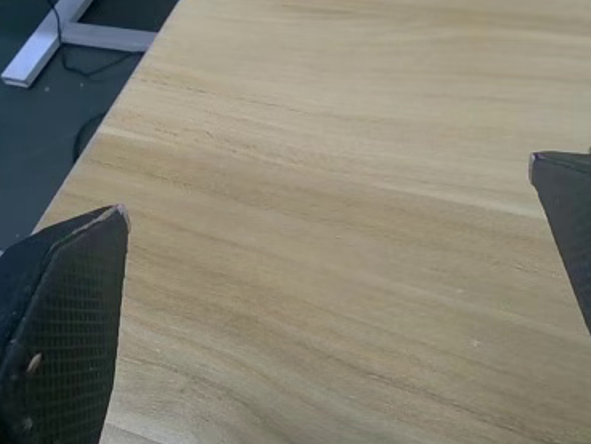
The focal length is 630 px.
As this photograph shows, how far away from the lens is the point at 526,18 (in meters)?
0.231

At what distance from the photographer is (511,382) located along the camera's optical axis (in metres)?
0.169

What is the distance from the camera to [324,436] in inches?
6.65

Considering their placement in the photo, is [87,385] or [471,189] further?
[471,189]

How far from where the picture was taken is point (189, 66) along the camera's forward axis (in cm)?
24.7

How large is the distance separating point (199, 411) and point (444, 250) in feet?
0.275

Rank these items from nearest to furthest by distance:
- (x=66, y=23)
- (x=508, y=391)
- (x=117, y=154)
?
(x=508, y=391)
(x=117, y=154)
(x=66, y=23)

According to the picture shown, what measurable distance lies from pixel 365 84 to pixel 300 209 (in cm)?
5.8

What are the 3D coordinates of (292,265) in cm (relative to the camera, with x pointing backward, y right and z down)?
(-19.6, -0.1, 1.3)

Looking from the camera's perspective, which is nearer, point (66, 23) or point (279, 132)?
point (279, 132)

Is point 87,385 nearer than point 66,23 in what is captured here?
Yes

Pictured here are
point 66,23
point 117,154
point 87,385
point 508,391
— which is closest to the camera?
point 87,385

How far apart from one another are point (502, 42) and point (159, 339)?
158mm

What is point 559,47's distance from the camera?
0.222 metres

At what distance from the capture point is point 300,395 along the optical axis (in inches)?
6.89

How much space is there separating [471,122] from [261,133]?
0.238 ft

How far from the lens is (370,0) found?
25.2cm

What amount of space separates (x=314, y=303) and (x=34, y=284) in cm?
12.2

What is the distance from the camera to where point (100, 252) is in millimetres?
94

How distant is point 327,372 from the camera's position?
6.97 inches

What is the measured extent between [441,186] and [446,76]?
4.8 centimetres

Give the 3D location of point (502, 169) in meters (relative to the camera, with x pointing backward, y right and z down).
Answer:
(-0.204, 0.066, -0.017)

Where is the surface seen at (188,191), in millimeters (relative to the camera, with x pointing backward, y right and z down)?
(-216, -37, -11)
